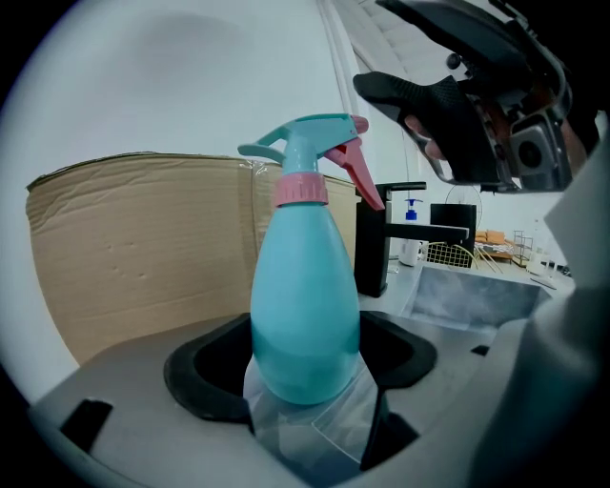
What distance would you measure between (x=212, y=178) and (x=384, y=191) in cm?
23.3

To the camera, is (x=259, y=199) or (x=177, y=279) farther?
(x=259, y=199)

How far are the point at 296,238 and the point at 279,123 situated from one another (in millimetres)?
244

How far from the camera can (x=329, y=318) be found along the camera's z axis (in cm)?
6.0

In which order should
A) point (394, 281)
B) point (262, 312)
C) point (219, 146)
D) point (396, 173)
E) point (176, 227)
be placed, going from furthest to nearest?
1. point (396, 173)
2. point (394, 281)
3. point (219, 146)
4. point (176, 227)
5. point (262, 312)

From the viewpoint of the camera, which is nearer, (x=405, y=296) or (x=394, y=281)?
(x=405, y=296)

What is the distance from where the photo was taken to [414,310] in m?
0.34

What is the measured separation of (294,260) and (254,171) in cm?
16.4

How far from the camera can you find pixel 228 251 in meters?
0.16

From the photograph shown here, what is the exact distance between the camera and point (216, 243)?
0.504ft

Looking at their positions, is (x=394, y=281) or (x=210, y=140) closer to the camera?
(x=210, y=140)

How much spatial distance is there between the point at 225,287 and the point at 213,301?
0.02 m

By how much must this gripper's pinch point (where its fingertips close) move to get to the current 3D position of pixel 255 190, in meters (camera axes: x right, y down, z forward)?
(-0.073, -0.124, 0.067)

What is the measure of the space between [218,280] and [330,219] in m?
0.16

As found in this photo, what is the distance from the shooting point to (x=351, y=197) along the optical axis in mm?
319

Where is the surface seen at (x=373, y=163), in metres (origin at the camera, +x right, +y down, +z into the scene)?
(0.426, -0.507, 0.790)

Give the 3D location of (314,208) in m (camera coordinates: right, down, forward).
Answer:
(0.004, -0.017, 0.069)

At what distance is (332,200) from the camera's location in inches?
10.91

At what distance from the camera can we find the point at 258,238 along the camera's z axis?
0.19 meters

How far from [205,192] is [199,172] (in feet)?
0.08

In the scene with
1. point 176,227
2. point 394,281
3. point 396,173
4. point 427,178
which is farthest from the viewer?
point 427,178

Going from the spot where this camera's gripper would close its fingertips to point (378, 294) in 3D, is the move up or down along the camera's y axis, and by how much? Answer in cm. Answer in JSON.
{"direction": "down", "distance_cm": 3.4}

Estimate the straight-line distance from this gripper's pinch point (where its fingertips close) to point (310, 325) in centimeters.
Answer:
5.4

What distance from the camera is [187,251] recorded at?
0.13 meters

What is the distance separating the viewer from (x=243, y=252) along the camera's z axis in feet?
0.57

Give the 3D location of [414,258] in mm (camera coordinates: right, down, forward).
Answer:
(303, 43, 346)

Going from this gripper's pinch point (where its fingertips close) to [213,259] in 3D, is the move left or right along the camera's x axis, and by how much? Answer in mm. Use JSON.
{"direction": "left", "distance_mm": 116}
